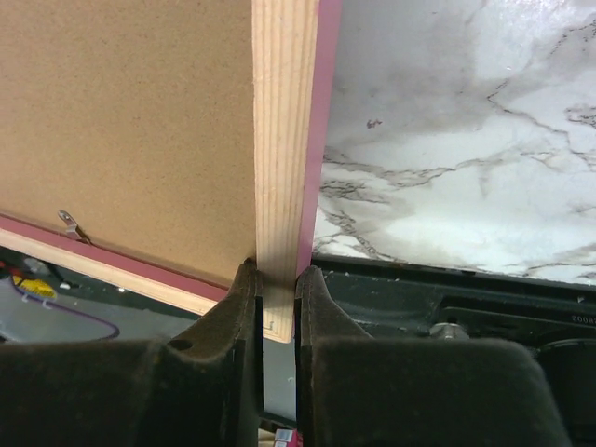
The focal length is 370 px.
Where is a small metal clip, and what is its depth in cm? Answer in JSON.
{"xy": [75, 233], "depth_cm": 17.2}
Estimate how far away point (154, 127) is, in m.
0.12
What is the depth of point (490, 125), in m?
0.16
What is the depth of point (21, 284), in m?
0.48
